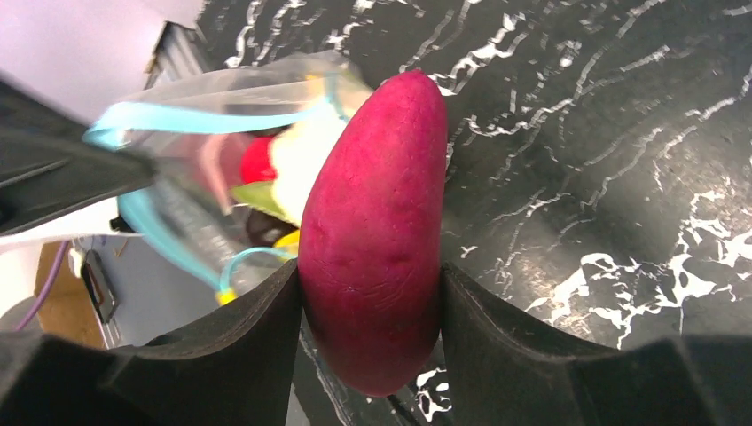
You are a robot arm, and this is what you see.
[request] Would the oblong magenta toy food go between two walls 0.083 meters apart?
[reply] yes
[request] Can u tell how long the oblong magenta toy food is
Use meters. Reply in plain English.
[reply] Looks like 0.101 meters.
